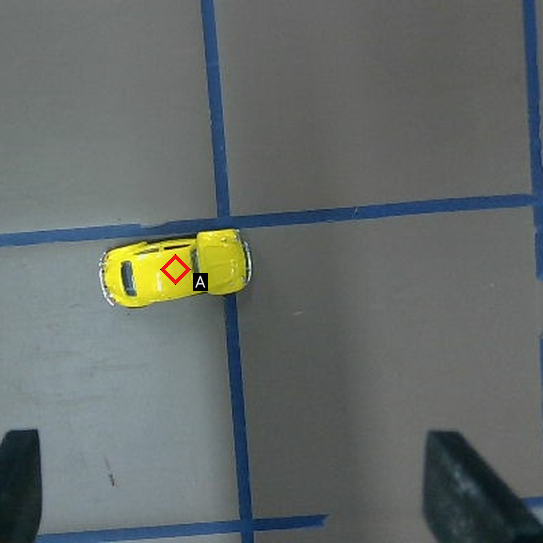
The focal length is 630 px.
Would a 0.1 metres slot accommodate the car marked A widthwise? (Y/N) Y
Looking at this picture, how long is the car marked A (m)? 0.112 metres
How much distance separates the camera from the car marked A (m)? 0.444 metres
